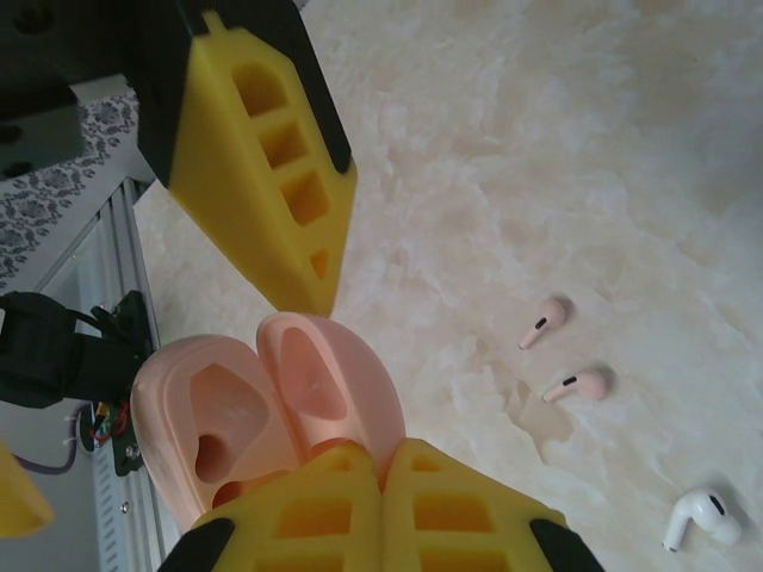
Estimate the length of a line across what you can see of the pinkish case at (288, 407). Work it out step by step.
Real size ~ 4.6 cm
Endpoints: (140, 445), (391, 382)
Apparent size = sqrt((391 - 140)**2 + (445 - 382)**2) = 259 px
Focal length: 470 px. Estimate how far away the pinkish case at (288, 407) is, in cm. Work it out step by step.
Distance = focal length * real size / apparent size = 470 * 4.6 / 259 = 8.3 cm
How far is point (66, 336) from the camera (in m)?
0.419
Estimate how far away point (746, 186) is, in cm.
23.5
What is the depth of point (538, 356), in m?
0.268
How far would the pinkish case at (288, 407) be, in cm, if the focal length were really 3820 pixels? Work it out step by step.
Distance = focal length * real size / apparent size = 3820 * 4.6 / 259 = 67.8 cm
